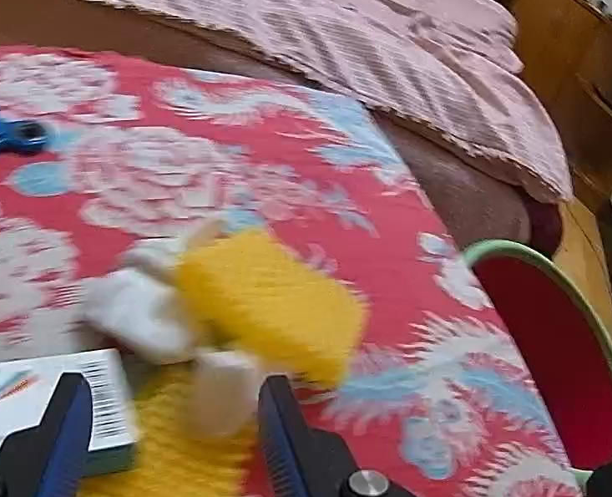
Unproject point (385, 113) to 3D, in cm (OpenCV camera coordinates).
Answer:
(12.5, -20.1, 75.4)

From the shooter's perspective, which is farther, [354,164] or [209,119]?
[354,164]

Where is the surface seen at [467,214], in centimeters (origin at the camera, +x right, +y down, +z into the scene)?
(25.5, -5.2, 77.2)

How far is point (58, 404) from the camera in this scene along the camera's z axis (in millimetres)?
94

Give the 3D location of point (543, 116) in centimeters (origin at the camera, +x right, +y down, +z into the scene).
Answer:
(43.3, -22.7, 82.7)

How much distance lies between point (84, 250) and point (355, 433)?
0.558ft

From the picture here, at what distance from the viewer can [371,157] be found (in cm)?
44.6

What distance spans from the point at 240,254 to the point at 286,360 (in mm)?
59

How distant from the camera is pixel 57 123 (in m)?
0.313

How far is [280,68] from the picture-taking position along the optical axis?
75.8 cm

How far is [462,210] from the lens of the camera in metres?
0.771

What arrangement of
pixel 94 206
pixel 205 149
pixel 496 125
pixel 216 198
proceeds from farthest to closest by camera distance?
1. pixel 496 125
2. pixel 205 149
3. pixel 216 198
4. pixel 94 206

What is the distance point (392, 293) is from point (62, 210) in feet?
0.689

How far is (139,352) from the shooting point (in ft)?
0.668

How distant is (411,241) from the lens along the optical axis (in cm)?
38.1

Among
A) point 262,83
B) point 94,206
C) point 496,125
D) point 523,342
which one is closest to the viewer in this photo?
point 94,206

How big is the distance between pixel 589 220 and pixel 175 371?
96.62 inches

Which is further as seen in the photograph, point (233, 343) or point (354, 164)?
point (354, 164)

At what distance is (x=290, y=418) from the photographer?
101mm

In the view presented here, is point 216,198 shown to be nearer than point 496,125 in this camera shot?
Yes

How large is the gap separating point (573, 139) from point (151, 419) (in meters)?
2.767

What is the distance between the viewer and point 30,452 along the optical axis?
0.077 m

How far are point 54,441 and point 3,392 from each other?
0.345 feet
